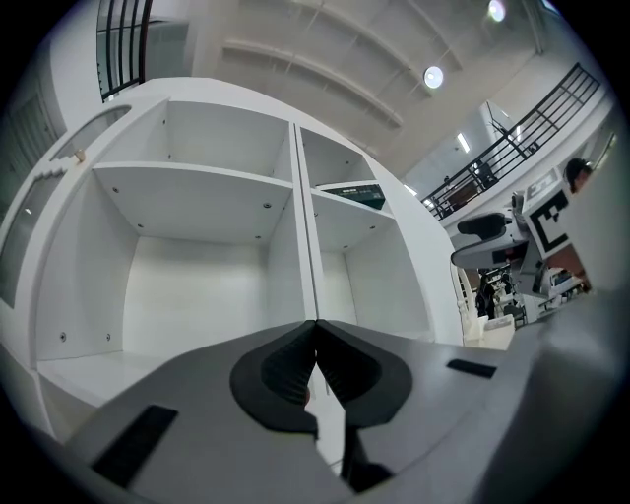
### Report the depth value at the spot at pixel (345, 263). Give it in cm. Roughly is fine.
About 55 centimeters

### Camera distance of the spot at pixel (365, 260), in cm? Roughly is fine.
About 46 centimeters

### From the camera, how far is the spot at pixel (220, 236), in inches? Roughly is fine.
About 14 inches

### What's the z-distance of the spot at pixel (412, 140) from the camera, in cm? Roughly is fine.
About 380 centimeters

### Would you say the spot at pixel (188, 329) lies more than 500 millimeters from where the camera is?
No

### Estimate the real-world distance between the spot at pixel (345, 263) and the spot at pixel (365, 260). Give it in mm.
About 98 millimeters

